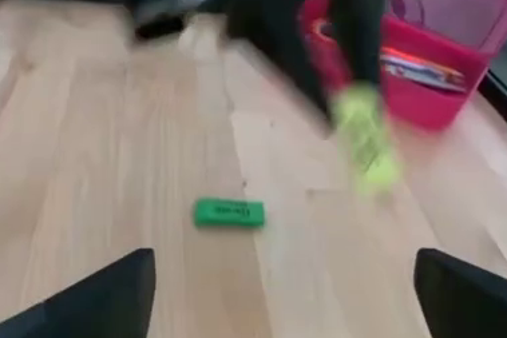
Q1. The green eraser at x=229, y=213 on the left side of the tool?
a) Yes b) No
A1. a

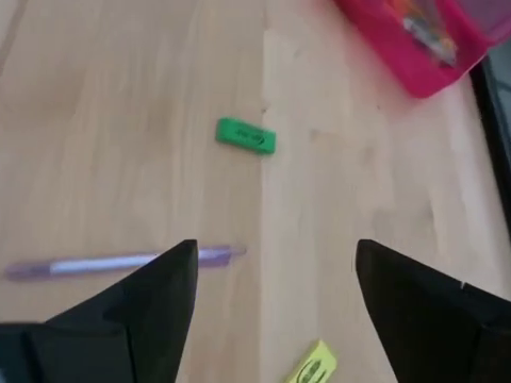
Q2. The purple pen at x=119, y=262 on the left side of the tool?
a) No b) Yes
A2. b

